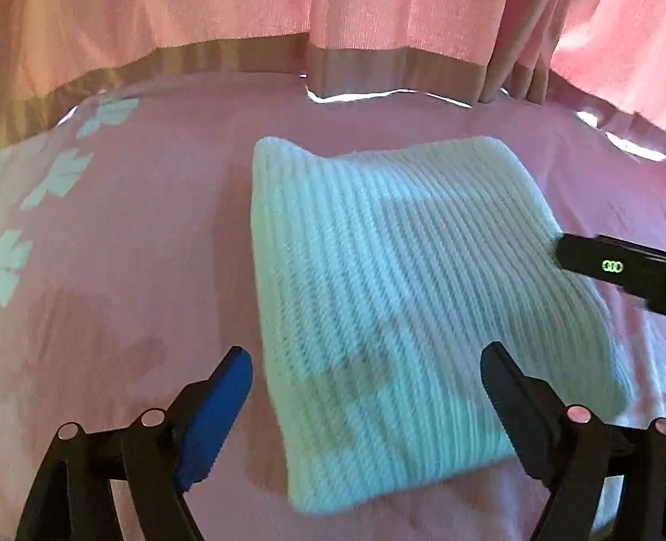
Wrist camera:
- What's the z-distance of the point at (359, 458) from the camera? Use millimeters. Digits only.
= 140
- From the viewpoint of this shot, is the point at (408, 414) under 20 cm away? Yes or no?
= Yes
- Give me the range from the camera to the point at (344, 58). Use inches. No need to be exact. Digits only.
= 15
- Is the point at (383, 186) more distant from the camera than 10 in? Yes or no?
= No
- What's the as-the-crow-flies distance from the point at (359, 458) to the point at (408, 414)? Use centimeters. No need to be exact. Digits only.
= 3
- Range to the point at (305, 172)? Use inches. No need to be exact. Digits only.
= 9
